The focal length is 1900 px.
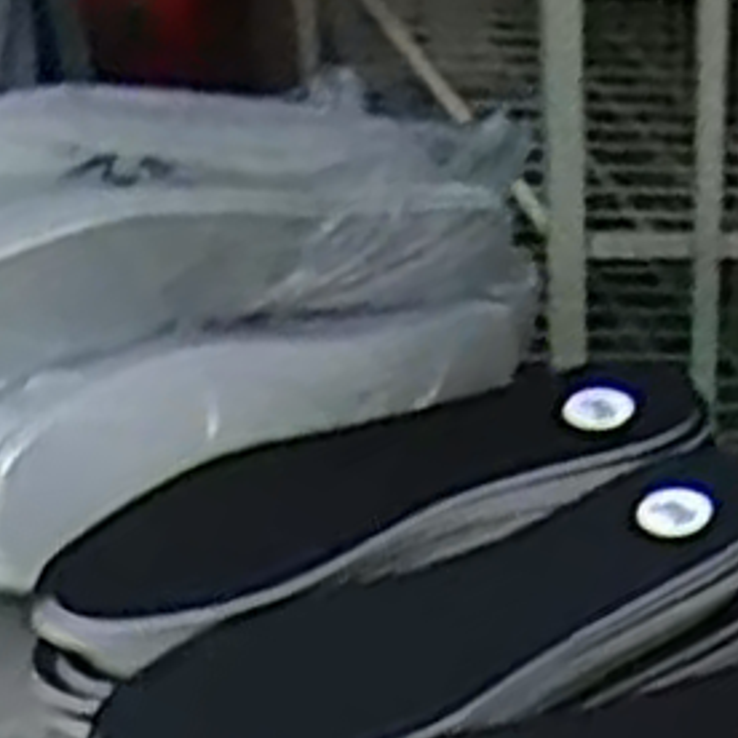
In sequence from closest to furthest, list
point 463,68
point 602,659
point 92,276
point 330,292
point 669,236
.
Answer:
point 602,659 → point 92,276 → point 330,292 → point 669,236 → point 463,68

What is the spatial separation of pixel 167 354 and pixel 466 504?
140 millimetres

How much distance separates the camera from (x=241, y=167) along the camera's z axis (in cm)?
79.4

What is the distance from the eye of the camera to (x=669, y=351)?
6.763 feet

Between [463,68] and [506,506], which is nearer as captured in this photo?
[506,506]

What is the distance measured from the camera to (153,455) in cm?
76.7

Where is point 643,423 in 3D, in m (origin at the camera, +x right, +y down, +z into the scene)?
(0.111, 0.022, 0.765)

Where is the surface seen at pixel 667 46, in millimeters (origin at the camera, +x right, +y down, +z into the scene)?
(338, -365, 2159)

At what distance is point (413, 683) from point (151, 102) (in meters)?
0.29

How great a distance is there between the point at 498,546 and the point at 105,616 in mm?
145

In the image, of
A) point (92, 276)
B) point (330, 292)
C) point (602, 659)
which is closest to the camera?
point (602, 659)

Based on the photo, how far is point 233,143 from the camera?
818 mm

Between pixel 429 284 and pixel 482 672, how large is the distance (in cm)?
21.4

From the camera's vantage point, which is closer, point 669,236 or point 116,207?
point 116,207

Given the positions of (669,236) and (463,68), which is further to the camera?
(463,68)

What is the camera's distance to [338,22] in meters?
2.80

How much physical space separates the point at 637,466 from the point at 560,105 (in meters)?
0.99

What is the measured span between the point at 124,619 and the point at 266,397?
0.14 metres

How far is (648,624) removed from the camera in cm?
67.2

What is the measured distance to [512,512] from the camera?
28.45 inches

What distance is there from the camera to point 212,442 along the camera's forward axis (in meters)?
0.77

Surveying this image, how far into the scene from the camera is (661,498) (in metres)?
0.72

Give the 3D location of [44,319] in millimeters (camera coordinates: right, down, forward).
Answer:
(-125, -19, 739)
